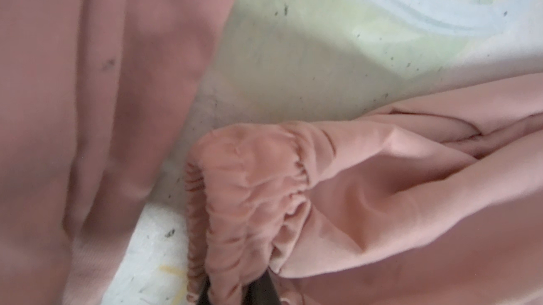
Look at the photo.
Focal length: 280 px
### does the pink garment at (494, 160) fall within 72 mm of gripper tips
no

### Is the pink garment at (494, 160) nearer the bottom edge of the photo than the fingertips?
no

